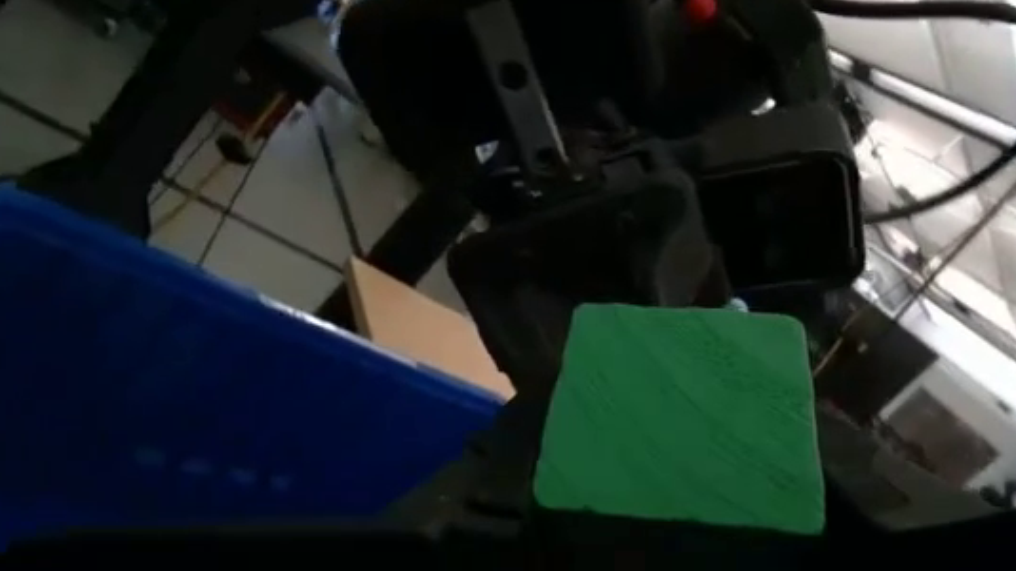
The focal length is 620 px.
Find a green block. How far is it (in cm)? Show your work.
Location: (680, 434)
Edge pixels: (552, 401), (815, 427)
Span in the image = √((815 − 552)² + (427 − 401)²) = 264 px
Actual span ≈ 3.2 cm
Depth = focal length × actual span ÷ span in the image = 620 × 3.2 ÷ 264 = 7.5 cm
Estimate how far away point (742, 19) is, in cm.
22.0
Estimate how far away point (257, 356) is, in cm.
41.7
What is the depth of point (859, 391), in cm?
240.0
